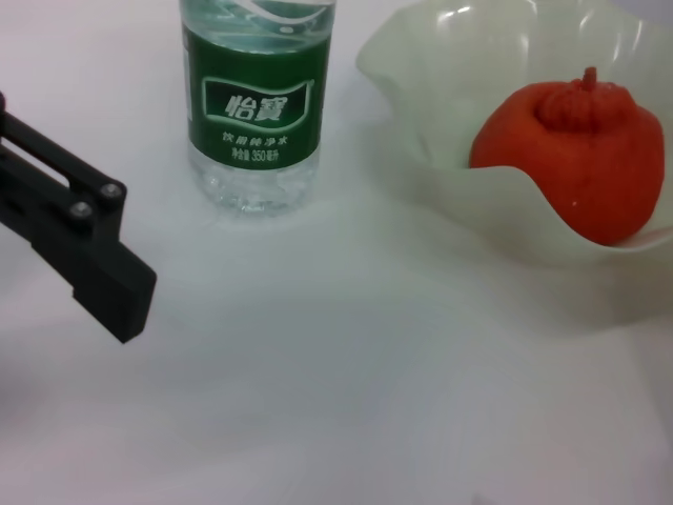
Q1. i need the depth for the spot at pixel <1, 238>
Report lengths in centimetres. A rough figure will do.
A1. It's about 26 cm away.

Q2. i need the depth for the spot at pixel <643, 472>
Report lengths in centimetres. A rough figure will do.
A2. It's about 22 cm away.

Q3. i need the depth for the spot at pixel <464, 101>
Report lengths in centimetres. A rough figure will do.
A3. It's about 36 cm away.

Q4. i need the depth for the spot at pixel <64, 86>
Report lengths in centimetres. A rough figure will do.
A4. It's about 35 cm away.

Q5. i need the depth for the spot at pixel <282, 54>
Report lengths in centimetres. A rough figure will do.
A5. It's about 24 cm away.

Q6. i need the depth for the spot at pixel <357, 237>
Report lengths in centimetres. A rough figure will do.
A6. It's about 29 cm away.

